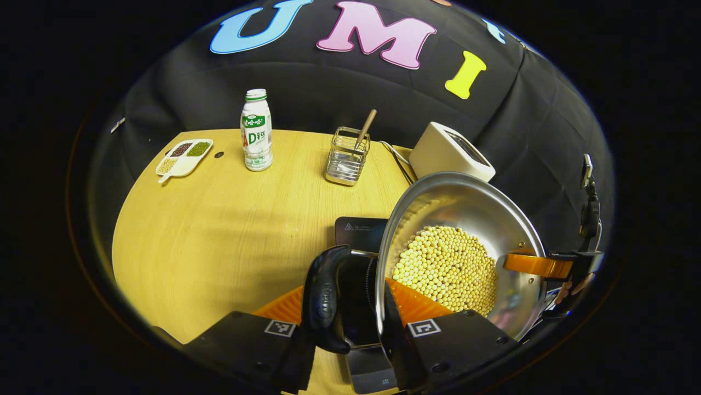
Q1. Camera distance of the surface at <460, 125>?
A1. 65.8 cm or so.

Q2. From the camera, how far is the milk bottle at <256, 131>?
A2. It's roughly 28.1 cm from the lens.

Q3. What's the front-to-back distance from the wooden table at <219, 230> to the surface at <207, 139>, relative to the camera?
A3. 12.1 cm.

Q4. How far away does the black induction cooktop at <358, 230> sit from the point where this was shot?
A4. The camera is 24.5 cm from the black induction cooktop at <358, 230>.

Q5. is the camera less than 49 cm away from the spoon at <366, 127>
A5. Yes.

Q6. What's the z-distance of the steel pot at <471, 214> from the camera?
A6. Close to 21.0 cm.

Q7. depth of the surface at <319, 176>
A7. Somewhere near 38.8 cm.

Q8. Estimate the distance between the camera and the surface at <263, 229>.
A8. Approximately 26.2 cm.

